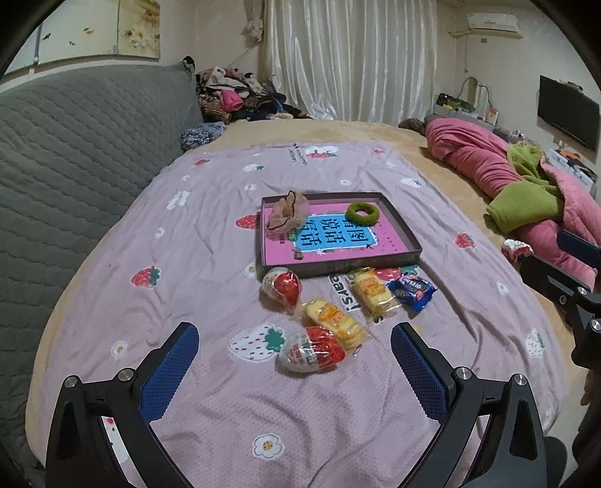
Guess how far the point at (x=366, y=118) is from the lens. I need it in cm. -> 234.9 centimetres.
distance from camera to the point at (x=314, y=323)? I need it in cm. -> 32.5 centimetres.
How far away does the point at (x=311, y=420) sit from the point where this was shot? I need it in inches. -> 8.5 inches.
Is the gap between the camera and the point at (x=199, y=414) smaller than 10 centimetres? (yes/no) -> No.
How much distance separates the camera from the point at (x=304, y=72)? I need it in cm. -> 188.5 centimetres.
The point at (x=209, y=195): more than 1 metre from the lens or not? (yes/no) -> No.
